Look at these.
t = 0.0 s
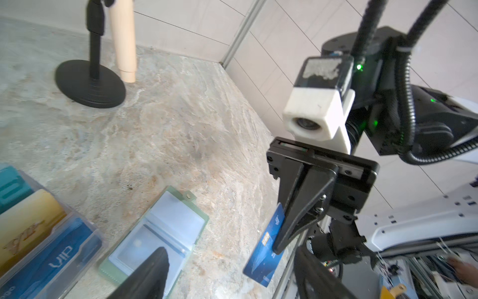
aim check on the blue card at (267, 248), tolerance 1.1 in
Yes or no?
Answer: no
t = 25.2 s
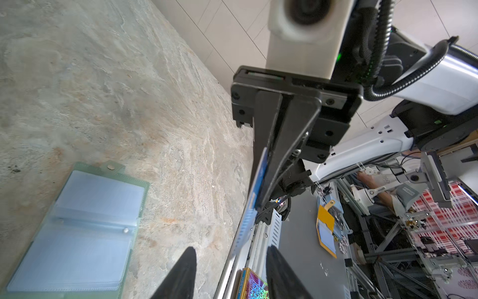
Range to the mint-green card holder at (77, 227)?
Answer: 8.2 in
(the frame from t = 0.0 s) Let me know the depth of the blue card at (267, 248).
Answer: 5.3 in
